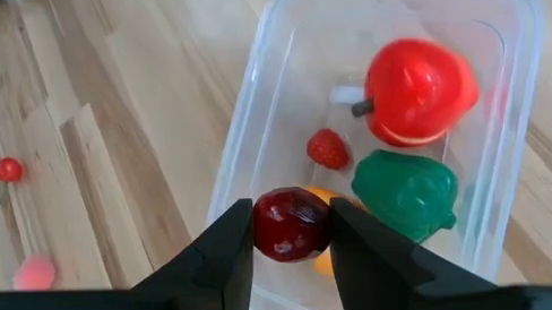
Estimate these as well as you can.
- Follow the gripper's pointing line: does it get within 0.04 meters of the green pepper near (403, 192)?
(a) Yes
(b) No
- b
- Could you tell me how far to the left or right the small strawberry near (327, 149) is from the fingers?
(a) right: 0.031 meters
(b) left: 0.031 meters
- a
- How far apart are the jaw tips and the dark red cherry-like fruit near (290, 225)?
(a) 0.025 meters
(b) 0.013 meters
- b
- In the direction the gripper is pointing, how far off is the green pepper near (403, 192)?
(a) 0.073 meters
(b) 0.107 meters
- a
